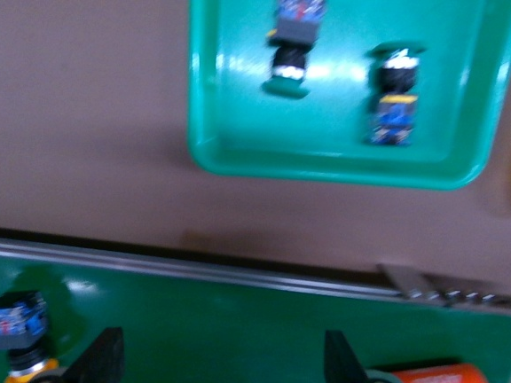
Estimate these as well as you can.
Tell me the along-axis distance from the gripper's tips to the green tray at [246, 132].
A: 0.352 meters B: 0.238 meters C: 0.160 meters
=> C
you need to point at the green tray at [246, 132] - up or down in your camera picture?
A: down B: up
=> B
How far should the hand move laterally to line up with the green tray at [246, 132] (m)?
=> Right 0.009 meters.
